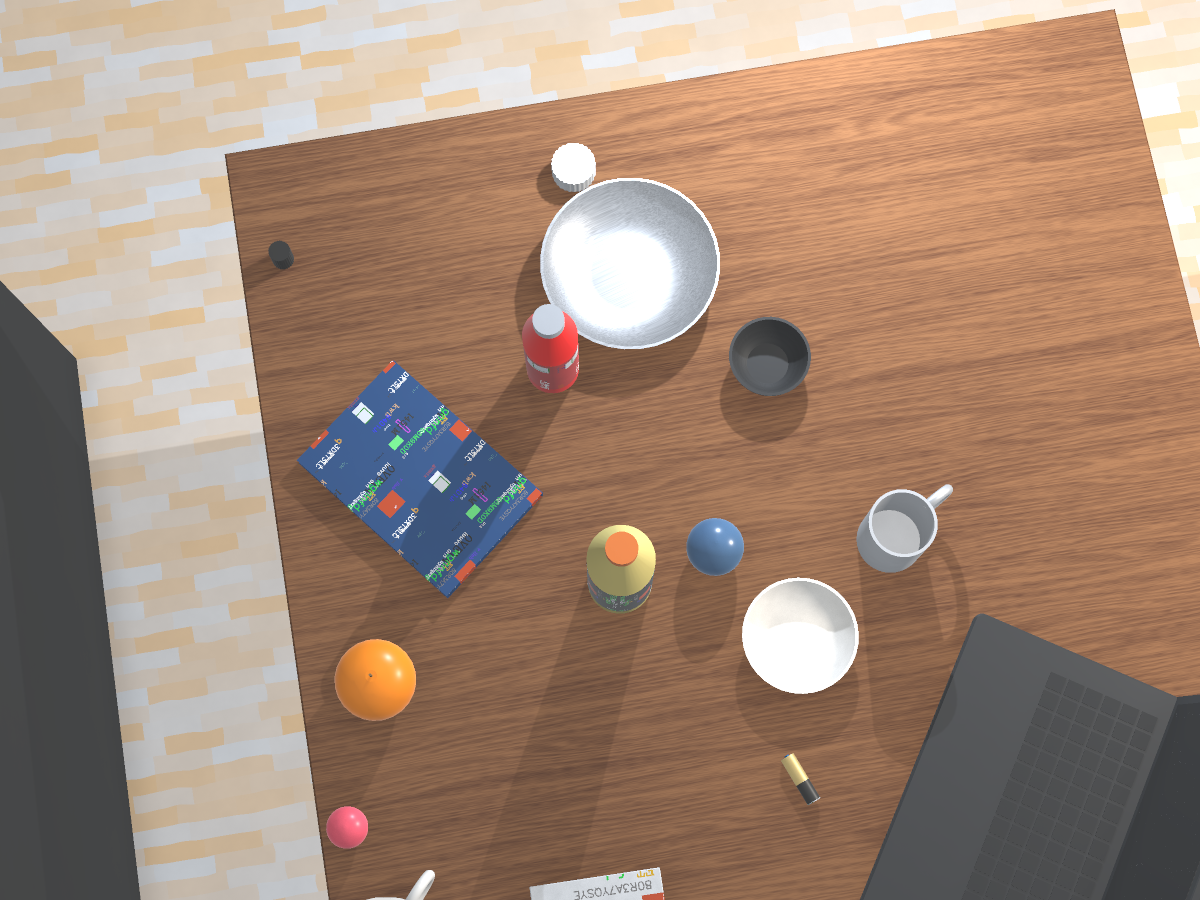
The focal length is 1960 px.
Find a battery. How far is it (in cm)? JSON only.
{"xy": [800, 779], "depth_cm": 189.1}
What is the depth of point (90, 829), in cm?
231.1
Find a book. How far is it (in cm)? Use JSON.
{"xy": [420, 478], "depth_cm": 195.7}
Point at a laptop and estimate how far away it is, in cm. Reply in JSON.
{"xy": [1046, 783], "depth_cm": 189.1}
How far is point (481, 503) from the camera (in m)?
1.951
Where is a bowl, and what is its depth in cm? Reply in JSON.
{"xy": [630, 263], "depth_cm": 201.8}
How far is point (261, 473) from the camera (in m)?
2.627
